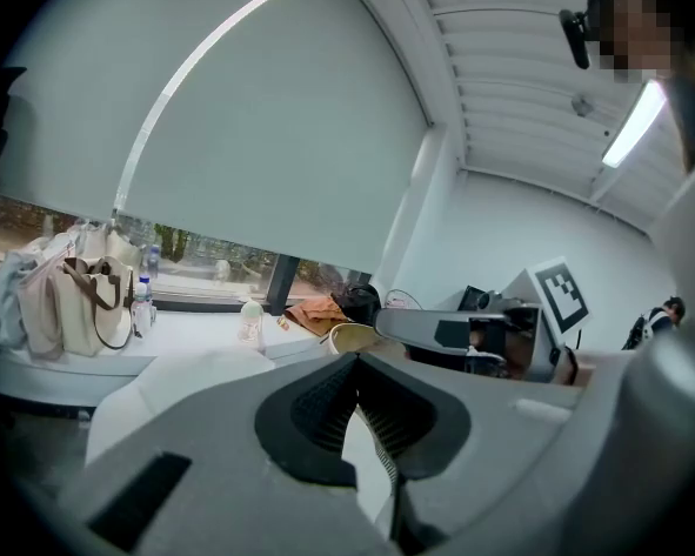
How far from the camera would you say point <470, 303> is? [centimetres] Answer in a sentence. In this image, the depth of point <470, 303> is roughly 171 cm.
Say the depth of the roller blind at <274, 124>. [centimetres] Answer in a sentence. The camera sees the roller blind at <274, 124> at a depth of 58 cm.
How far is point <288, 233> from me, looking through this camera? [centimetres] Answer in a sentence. The camera sees point <288, 233> at a depth of 87 cm.
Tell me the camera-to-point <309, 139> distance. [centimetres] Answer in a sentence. In camera coordinates, point <309, 139> has a depth of 73 cm.
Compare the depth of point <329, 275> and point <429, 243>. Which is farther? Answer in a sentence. Looking at point <329, 275> and point <429, 243>, the one further back is point <429, 243>.
